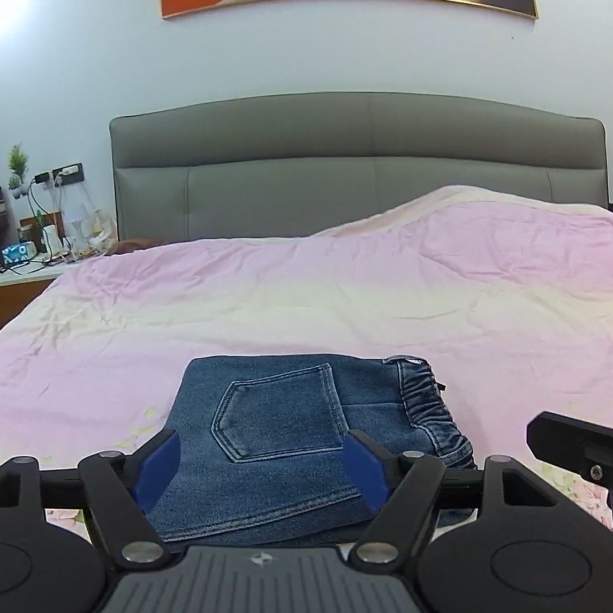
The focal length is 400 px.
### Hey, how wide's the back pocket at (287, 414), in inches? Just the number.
5.5

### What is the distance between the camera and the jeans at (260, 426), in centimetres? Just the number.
40.4

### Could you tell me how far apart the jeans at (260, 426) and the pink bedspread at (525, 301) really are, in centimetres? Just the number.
62.8

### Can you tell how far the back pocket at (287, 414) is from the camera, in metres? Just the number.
0.410

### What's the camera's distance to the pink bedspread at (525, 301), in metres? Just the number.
0.682

